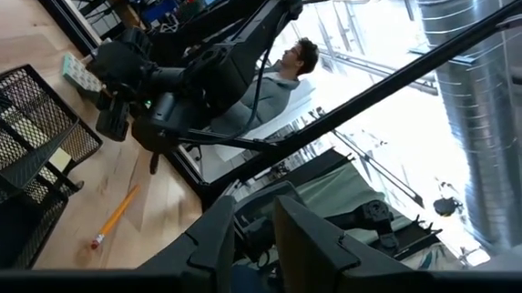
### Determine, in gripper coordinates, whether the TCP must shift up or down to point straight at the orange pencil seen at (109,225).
To aim directly at the orange pencil seen at (109,225), the end effector must shift, in its own frame, down.

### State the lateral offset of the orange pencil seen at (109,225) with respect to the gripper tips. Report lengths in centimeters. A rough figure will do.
The sideways correction needed to align the end effector with the orange pencil seen at (109,225) is 16 centimeters left.

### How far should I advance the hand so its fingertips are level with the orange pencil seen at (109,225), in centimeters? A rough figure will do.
For the fingertips to be even with the orange pencil seen at (109,225), the arm must advance 21 centimeters.

